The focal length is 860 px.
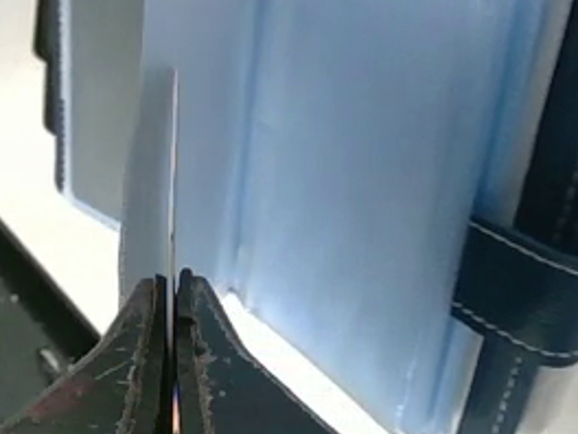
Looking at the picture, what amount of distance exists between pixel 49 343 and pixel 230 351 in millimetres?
220

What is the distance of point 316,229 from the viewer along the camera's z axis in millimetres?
190

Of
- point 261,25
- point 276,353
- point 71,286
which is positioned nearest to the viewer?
point 261,25

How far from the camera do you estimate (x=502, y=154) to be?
0.511 feet

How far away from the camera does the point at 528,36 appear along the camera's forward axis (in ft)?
0.478

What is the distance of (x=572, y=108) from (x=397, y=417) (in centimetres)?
7.6

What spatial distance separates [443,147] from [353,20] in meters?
0.031

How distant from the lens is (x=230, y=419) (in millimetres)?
87

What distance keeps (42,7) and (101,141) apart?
0.053 m

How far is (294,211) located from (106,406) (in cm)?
11.0

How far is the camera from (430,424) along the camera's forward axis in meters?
0.184

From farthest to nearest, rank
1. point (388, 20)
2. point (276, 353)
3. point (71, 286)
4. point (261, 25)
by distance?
point (71, 286)
point (276, 353)
point (261, 25)
point (388, 20)

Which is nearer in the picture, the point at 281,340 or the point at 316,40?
the point at 316,40

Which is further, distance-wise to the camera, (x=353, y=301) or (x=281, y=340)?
(x=281, y=340)

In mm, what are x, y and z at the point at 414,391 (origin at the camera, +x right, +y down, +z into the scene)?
(25, 36, 182)

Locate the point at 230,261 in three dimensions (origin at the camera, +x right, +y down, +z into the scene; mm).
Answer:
(-15, 11, 211)

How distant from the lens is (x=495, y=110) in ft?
0.502

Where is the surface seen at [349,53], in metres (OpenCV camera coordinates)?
(0.012, -0.032, 0.171)

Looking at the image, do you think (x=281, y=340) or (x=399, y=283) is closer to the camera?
(x=399, y=283)

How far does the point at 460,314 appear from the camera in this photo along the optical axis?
0.559ft

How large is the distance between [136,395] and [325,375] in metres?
0.132

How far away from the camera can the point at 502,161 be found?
0.156 metres

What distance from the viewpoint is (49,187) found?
284mm
